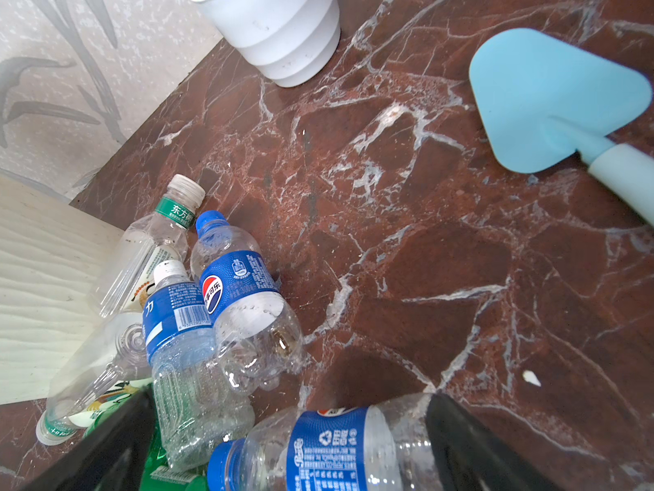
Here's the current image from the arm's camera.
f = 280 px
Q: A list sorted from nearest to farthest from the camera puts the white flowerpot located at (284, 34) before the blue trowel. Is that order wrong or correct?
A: wrong
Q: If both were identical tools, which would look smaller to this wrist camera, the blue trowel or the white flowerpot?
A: the white flowerpot
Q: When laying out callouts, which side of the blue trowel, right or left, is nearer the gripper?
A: left
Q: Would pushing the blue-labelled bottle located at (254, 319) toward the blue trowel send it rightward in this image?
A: yes
